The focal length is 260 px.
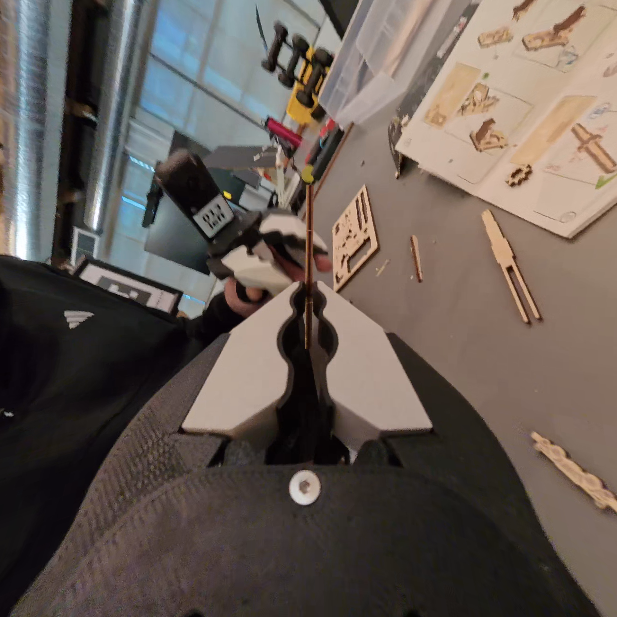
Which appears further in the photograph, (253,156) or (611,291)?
(253,156)

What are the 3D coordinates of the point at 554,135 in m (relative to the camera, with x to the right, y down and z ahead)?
(0.153, -0.107, 0.161)

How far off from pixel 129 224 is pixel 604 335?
19.154ft

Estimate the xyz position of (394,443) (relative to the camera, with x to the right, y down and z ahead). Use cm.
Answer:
(2.0, 3.2, 6.1)

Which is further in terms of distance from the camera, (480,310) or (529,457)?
(480,310)

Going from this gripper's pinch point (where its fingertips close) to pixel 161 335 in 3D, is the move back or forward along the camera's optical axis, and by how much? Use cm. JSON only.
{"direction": "forward", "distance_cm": 17.4}

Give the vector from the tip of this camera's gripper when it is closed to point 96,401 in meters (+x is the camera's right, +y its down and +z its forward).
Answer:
(-0.193, 0.099, 0.082)

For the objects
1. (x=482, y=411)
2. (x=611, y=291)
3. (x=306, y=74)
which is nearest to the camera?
(x=611, y=291)

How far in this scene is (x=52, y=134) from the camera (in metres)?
2.618

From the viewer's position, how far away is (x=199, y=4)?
3.555 m

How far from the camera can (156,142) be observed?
4179 mm

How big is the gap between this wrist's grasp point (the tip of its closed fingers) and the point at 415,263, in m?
0.127

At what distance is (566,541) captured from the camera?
0.328 feet

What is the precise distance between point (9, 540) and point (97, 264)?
2.930 ft

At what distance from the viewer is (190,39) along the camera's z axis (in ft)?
12.204

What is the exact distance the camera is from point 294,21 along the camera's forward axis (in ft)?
12.346

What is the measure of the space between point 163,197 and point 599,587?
14.002 feet

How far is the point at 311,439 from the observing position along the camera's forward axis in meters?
0.282

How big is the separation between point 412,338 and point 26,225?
4.157 m

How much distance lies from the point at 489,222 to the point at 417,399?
6.59 inches

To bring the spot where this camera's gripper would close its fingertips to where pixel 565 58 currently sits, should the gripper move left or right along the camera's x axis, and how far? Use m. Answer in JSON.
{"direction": "right", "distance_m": 0.162}

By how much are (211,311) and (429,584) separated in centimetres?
37.2

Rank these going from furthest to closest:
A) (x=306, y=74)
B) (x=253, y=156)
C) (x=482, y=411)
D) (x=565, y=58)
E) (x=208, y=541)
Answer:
(x=306, y=74) → (x=253, y=156) → (x=565, y=58) → (x=482, y=411) → (x=208, y=541)

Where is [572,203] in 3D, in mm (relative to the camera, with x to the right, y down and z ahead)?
(143, -57, 140)

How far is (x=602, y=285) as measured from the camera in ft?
0.389

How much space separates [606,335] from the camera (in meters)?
0.111
